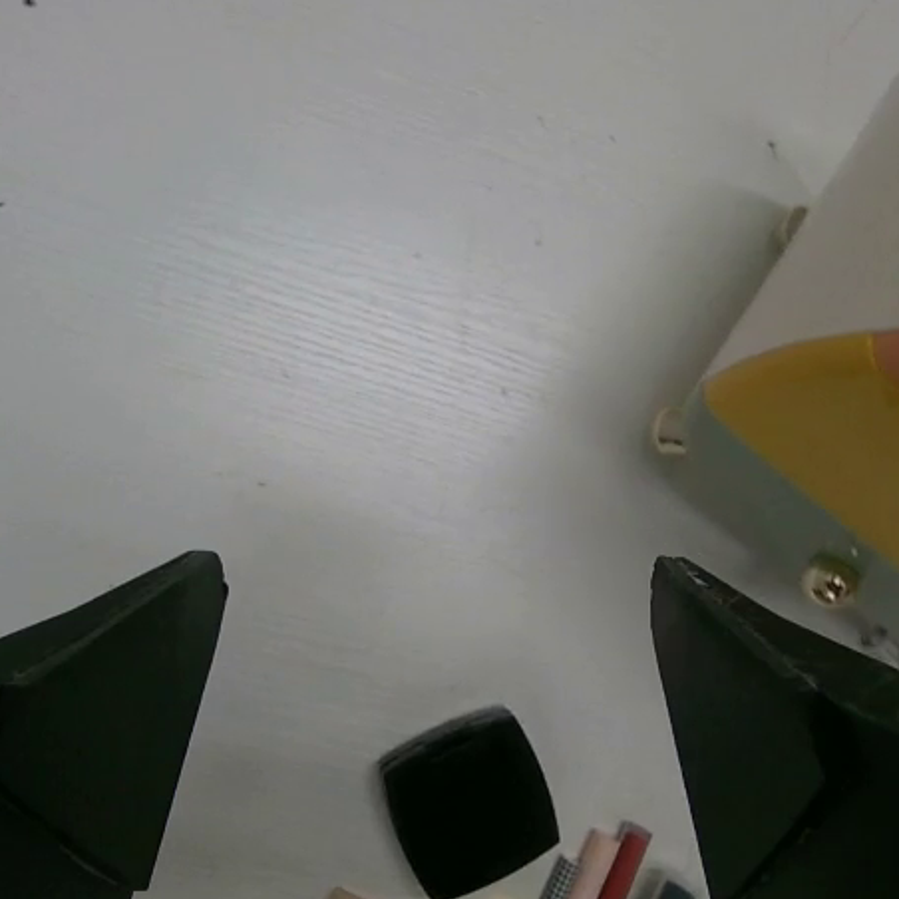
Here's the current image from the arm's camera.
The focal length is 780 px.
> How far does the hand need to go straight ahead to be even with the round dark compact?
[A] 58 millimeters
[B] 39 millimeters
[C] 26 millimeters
[C]
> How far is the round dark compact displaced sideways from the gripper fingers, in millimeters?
Right by 9 millimeters
